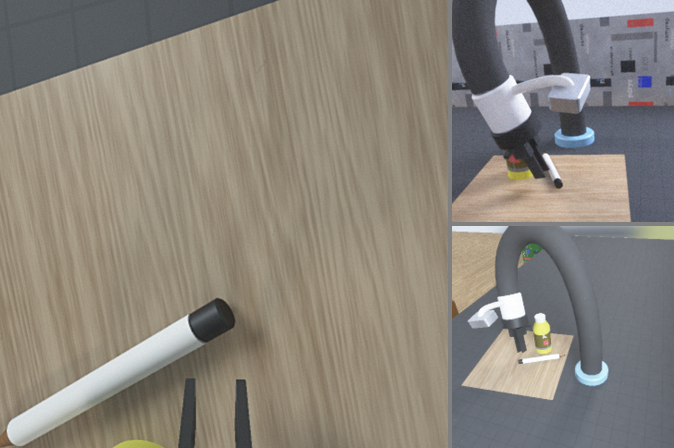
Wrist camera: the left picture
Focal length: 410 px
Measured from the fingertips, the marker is 4.5 cm away.
